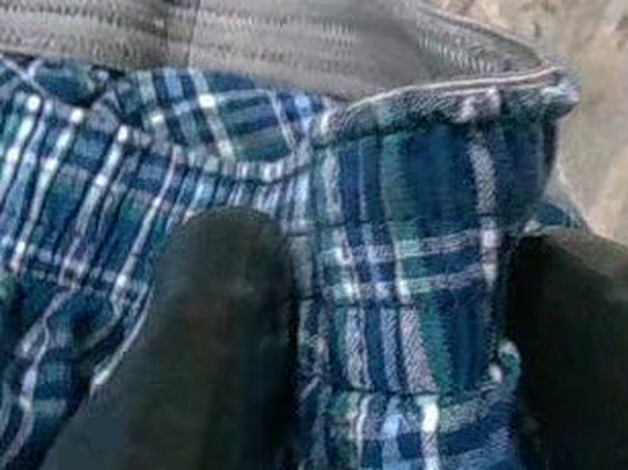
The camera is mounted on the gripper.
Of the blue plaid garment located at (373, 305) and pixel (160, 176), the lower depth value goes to the blue plaid garment located at (373, 305).
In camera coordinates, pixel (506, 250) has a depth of 0.081 m.
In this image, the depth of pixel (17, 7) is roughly 0.132 m.
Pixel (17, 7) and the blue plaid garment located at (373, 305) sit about 0.086 m from each other.
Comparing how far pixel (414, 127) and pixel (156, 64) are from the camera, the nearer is pixel (414, 127).
